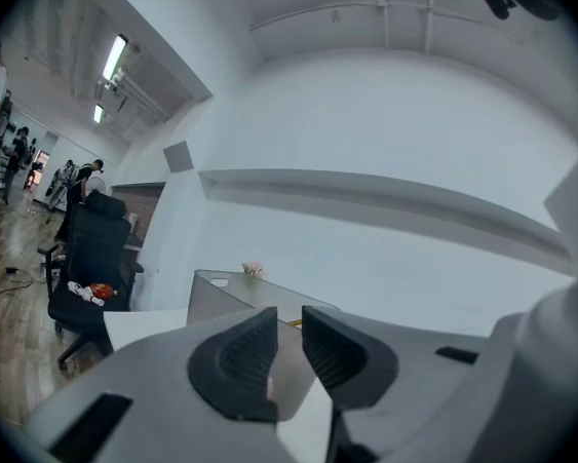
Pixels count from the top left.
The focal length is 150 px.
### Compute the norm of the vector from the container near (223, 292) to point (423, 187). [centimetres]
73.5cm

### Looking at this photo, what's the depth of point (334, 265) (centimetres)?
65.4cm

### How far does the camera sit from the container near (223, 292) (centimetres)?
29.1cm

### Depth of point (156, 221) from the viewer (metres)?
0.970m

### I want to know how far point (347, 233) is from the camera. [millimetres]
668mm

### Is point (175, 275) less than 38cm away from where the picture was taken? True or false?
False

